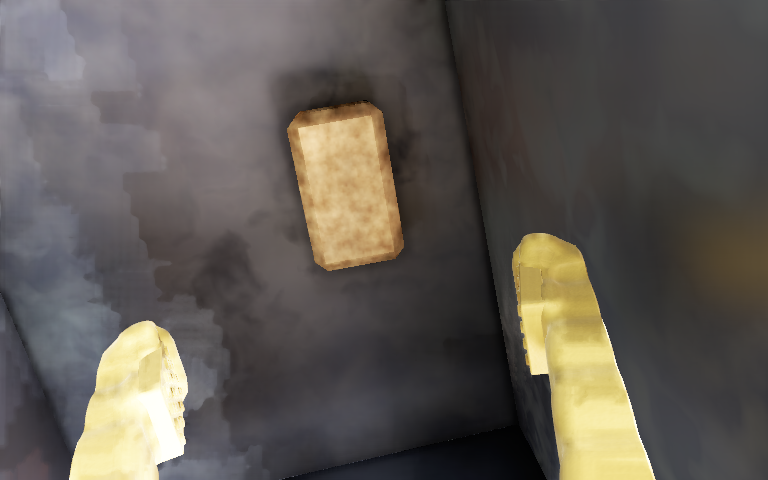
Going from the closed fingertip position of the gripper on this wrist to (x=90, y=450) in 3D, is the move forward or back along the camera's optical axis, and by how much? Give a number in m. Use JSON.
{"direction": "back", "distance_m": 0.057}

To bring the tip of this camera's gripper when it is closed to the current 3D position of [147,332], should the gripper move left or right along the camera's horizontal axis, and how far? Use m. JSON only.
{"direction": "left", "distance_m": 0.052}

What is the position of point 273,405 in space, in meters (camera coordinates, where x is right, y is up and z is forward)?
(-0.080, -0.120, 0.431)

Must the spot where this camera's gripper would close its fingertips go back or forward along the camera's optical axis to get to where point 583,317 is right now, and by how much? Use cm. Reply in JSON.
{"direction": "back", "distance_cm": 4.7}

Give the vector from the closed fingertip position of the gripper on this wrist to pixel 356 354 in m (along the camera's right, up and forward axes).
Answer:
(-0.009, -0.060, 0.253)

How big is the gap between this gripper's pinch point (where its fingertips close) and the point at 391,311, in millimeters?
248

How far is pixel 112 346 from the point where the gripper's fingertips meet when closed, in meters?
0.063

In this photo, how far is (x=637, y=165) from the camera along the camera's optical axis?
0.159 meters

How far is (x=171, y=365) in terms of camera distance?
156 mm

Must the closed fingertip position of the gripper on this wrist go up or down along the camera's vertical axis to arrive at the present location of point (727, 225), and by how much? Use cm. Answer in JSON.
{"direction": "up", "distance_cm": 2.5}

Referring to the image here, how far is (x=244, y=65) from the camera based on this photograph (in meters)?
0.367

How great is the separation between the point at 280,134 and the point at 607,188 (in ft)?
0.803

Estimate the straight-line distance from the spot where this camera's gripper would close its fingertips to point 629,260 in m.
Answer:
0.086

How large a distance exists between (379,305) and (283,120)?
0.464ft

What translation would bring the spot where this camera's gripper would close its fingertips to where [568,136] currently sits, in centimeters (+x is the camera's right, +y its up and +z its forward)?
(7.4, 5.8, 3.4)

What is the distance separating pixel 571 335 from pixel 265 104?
0.981 feet

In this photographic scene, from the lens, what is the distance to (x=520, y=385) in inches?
15.96

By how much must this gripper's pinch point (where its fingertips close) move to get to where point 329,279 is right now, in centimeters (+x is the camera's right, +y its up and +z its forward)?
(-2.7, -0.5, 23.7)

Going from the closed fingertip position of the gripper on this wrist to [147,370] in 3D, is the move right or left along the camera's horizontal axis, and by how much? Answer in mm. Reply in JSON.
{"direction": "left", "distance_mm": 46}

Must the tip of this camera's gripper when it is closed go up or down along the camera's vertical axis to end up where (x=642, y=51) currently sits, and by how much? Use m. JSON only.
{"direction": "up", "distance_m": 0.067}
